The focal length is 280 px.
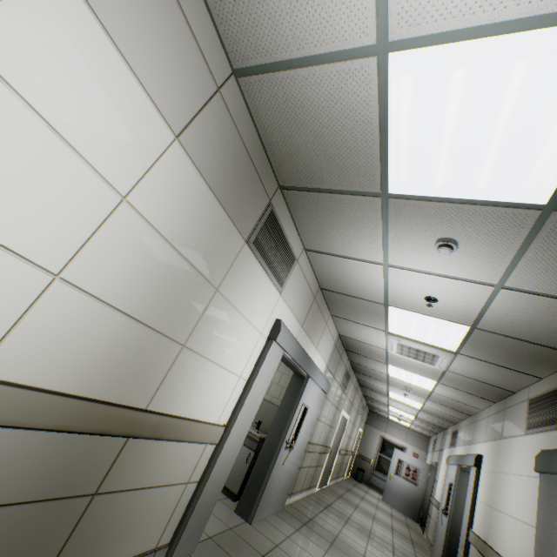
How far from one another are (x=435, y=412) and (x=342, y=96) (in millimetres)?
9456

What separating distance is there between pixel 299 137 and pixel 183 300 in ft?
4.90

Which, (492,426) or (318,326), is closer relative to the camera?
(318,326)

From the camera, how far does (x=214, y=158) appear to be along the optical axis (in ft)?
6.39

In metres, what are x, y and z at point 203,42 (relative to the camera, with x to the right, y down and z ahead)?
(-0.45, -1.42, 1.67)

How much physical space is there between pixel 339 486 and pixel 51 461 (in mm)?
11271

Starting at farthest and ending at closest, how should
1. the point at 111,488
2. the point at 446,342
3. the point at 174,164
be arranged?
1. the point at 446,342
2. the point at 111,488
3. the point at 174,164

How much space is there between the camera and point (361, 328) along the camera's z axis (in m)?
5.00

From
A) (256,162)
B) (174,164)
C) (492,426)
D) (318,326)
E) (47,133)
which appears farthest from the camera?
(492,426)

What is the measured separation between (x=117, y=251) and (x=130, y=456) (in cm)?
141

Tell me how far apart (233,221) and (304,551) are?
181 inches

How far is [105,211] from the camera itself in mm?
1413

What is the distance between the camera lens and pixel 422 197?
6.92 feet

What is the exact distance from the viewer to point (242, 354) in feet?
9.29

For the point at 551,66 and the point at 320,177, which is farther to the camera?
the point at 320,177

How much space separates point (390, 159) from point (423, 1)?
0.83 metres

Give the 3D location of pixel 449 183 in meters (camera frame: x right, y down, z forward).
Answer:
(1.17, -0.65, 1.90)

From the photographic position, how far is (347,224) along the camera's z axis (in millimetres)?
2723

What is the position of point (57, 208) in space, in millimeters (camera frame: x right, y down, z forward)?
(-984, -311, 1237)

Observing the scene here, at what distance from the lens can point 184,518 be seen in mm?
2539

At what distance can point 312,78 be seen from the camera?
1.71 m

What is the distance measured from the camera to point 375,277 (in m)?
3.33
